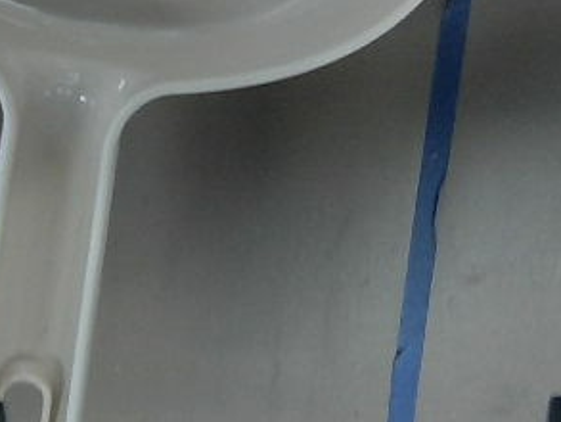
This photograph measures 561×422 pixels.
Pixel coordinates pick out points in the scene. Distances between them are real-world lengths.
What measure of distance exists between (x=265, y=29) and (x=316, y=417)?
14.4 cm

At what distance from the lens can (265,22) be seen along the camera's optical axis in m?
0.29

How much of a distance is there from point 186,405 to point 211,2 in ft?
0.47

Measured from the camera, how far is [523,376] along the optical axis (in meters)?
0.35

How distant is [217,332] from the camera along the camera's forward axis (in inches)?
12.59

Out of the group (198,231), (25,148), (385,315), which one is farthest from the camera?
(385,315)

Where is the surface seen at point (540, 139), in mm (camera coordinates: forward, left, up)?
(324, -92, 25)

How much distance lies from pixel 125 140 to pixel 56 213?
0.200ft

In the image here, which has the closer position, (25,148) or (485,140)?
(25,148)

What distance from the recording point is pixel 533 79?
0.32 metres

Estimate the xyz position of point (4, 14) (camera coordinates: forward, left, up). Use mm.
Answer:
(271, 86, 61)

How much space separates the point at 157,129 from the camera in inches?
11.76

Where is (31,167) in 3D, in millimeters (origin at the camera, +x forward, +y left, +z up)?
(239, 68, 12)

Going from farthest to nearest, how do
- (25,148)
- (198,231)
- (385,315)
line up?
1. (385,315)
2. (198,231)
3. (25,148)

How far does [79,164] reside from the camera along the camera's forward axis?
0.796ft

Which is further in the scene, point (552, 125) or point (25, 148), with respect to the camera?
point (552, 125)

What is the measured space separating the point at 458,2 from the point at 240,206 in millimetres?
101

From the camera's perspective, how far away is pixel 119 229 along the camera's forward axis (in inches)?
11.99

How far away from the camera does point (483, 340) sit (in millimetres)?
339

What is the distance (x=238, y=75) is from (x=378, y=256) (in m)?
0.10

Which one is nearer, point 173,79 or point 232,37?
point 173,79

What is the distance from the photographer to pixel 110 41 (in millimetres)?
278

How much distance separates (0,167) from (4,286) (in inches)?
1.26
